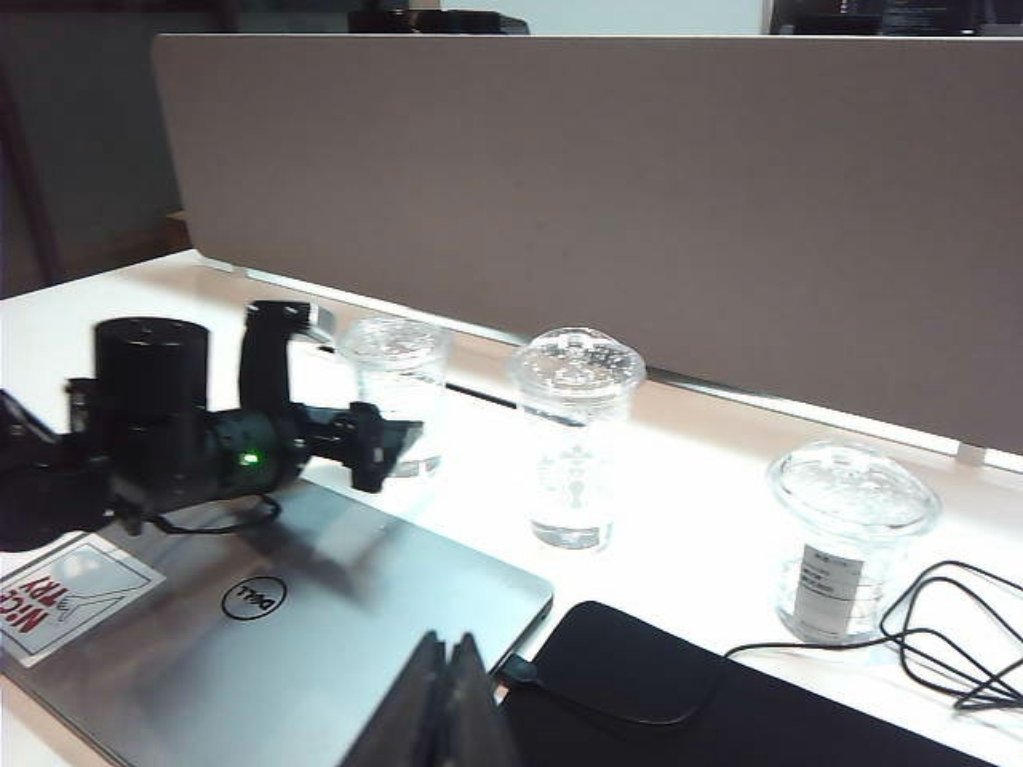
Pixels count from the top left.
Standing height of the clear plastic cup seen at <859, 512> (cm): 11.4
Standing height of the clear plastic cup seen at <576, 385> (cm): 15.0
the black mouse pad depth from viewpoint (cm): 41.4
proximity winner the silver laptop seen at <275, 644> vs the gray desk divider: silver laptop
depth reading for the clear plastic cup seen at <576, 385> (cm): 47.6
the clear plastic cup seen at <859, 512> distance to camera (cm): 40.9
